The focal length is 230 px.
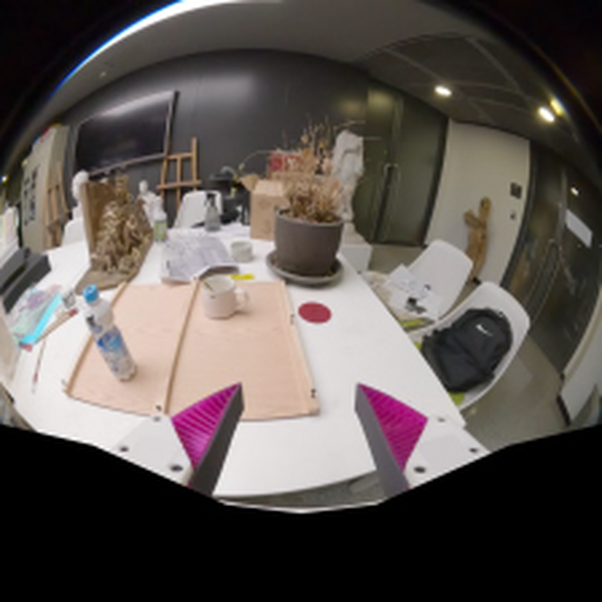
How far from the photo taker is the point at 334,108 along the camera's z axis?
213.4 centimetres

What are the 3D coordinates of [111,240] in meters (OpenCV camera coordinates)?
(-0.672, -0.208, 0.594)

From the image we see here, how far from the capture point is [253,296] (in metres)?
0.665

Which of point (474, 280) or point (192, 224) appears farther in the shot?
point (474, 280)

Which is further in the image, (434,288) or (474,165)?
(474,165)

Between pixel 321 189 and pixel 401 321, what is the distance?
75.8cm

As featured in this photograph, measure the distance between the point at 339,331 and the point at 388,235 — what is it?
3431 millimetres

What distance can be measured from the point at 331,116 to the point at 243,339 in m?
2.912

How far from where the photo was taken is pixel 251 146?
2193 millimetres

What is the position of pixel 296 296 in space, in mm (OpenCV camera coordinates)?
(-16, -8, 696)

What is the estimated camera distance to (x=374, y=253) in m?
3.216

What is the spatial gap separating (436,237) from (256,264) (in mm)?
3936

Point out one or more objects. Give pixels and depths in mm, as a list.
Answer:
- small red disc (313, 313): 638 mm
- white table (323, 364): 491 mm
- black bag (471, 350): 756 mm
- large potted plant (310, 237): 672 mm
- beige mat (167, 350): 454 mm
- small pale cup (219, 296): 529 mm

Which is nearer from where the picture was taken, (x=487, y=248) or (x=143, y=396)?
(x=143, y=396)

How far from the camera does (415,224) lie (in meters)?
3.580

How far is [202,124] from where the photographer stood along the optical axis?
185.4 cm

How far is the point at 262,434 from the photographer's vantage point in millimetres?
342

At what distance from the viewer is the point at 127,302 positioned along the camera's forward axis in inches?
22.14
